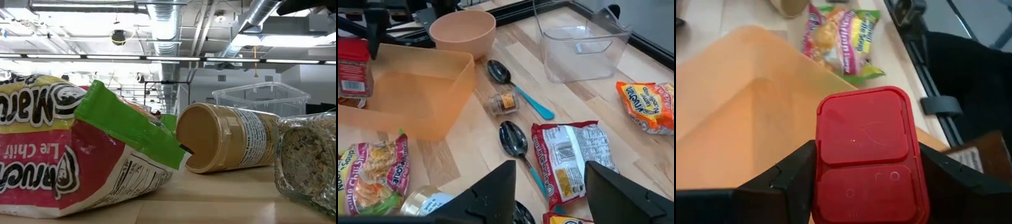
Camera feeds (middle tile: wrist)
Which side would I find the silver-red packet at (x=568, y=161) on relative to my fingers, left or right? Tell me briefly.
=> With the gripper as reference, the silver-red packet at (x=568, y=161) sits to the right.
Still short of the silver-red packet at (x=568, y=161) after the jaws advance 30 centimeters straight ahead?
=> nope
